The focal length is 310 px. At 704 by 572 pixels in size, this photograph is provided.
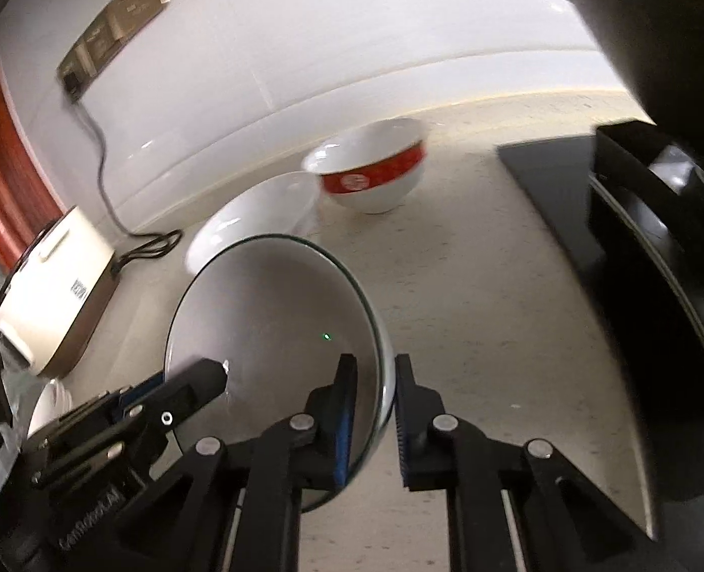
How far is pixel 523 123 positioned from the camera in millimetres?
292

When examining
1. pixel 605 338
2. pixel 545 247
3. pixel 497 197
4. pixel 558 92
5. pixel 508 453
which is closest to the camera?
pixel 508 453

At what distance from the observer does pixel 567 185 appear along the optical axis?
19.4 cm

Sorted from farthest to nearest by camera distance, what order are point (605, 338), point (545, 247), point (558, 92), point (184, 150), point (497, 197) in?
point (184, 150), point (558, 92), point (497, 197), point (545, 247), point (605, 338)

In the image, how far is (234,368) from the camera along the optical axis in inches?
6.17

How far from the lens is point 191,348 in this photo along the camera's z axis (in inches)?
5.86

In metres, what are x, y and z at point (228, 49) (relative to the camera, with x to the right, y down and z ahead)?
(-0.153, -0.279, 0.268)

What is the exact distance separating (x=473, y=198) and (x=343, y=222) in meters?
0.114

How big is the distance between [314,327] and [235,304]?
46 mm

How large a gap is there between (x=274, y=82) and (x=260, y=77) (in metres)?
0.020

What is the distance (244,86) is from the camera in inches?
12.02

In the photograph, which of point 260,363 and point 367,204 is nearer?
point 260,363

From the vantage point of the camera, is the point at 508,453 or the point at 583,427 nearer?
the point at 508,453

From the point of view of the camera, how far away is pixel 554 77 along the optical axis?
0.823ft

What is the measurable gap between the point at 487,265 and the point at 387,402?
0.122 metres

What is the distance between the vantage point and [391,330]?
0.176 meters

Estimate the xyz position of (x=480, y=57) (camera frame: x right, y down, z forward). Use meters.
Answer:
(0.138, -0.260, 0.258)

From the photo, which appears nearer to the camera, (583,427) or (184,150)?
(583,427)

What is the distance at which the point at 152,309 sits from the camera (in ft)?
1.039

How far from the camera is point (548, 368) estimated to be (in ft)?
0.404

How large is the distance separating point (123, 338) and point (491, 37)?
0.556 meters

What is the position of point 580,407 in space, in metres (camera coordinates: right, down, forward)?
(0.102, 0.055, 0.104)

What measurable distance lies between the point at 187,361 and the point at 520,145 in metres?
0.329
